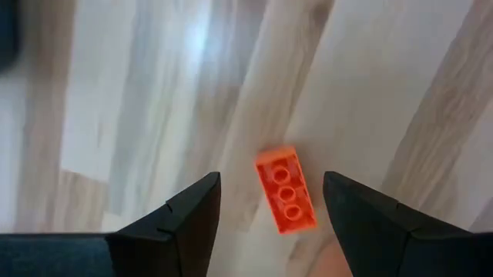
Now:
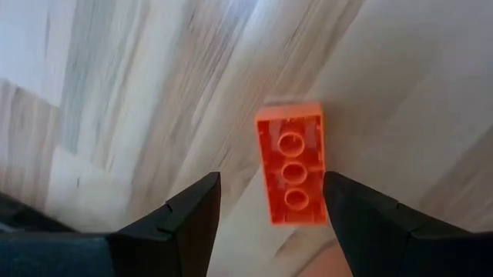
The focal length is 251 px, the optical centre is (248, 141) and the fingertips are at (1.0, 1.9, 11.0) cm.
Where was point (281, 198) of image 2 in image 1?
[282, 214]
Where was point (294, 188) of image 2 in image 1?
[290, 205]
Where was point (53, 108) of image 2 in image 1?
[103, 185]
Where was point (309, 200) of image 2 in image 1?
[302, 211]
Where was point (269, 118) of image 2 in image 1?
[263, 162]
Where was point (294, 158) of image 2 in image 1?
[285, 184]
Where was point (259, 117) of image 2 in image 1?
[257, 161]
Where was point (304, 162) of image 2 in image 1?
[292, 185]
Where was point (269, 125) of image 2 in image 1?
[264, 166]
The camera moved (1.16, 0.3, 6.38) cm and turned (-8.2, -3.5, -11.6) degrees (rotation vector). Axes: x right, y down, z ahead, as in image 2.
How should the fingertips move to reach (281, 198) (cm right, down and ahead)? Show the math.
Match in image 1: (282, 214)
Lens distortion: small
Corrected for the turn = (282, 214) rotated by (8.2, 3.5, 11.6) degrees = (285, 184)
Shift in y = 184 - 198 = -14 px
Pixels from centre = 184 - 141 = 43 px
Depth = (focal length · move down - pixels from centre · move ahead) / shift = (251 · 0.3 - 43 · 6.38) / (-14) = (75.3 - 274.34) / (-14) = -199.04 / (-14) = 14.2 cm
Right of the camera = (x - centre x) · depth / focal length = (281 - 248) · 14.2 / 251 = 1.9 cm
Down from the camera = (y - centre y) · depth / focal length = (198 - 141) · 14.2 / 251 = 3.2 cm
From the fingertips = (right, down, depth) - fingertips = (1.9, 3.2, 14.2) - (1.0, 1.9, 11.0) = (0.9, 1.3, 3.2) cm
Between the fingers? no
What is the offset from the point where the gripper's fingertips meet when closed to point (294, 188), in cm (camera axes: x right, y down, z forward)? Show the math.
Match in image 1: (290, 205)
Lens distortion: small
Corrected for the turn = (290, 205) rotated by (8.2, 3.5, 11.6) degrees = (294, 177)
Shift in y = 177 - 188 = -11 px
Pixels from centre = 177 - 141 = 36 px
Depth = (focal length · move down - pixels from centre · move ahead) / shift = (251 · 0.3 - 36 · 6.38) / (-11) = (75.3 - 229.68) / (-11) = -154.38 / (-11) = 14.0 cm
Right of the camera = (x - centre x) · depth / focal length = (294 - 248) · 14.0 / 251 = 2.6 cm
Down from the camera = (y - centre y) · depth / focal length = (188 - 141) · 14.0 / 251 = 2.6 cm
From the fingertips = (right, down, depth) - fingertips = (2.6, 2.6, 14.0) - (1.0, 1.9, 11.0) = (1.6, 0.7, 3.0) cm
Between the fingers? no
